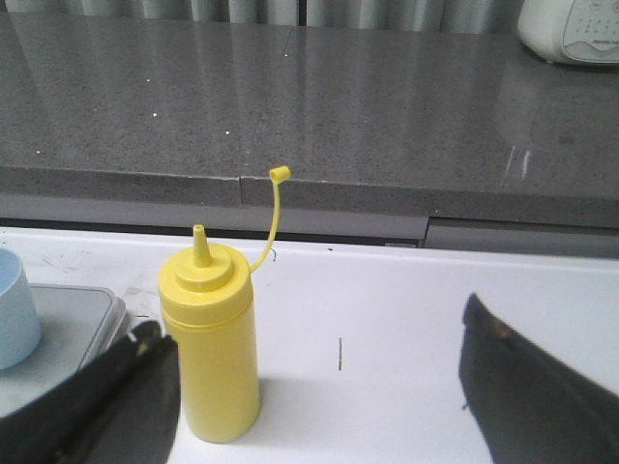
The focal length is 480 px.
Prompt: Is the bottle more than 100 mm from the gripper's fingertips in a straight line? Answer yes or no.
Response: Yes

Prompt: is the cup close enough for the fingertips if they can only reach 800 mm? Answer yes or no.
Response: Yes

Prompt: The scale at pixel 82,319 is fixed in place; which horizontal direction should the bottle be shifted to reach it?
Response: left

Prompt: To reach where the scale at pixel 82,319 sits, must the bottle move closer to the camera or farther from the camera?
Response: farther

